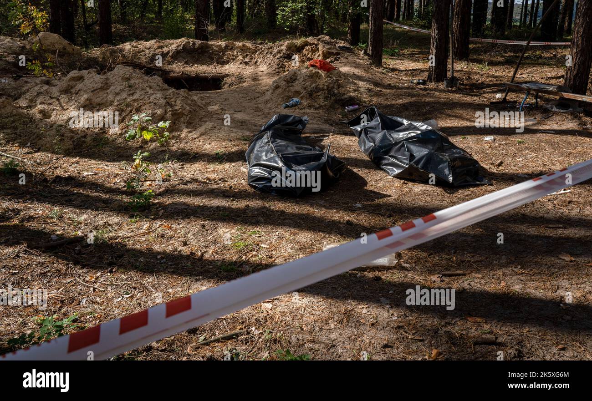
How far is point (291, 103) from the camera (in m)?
8.37
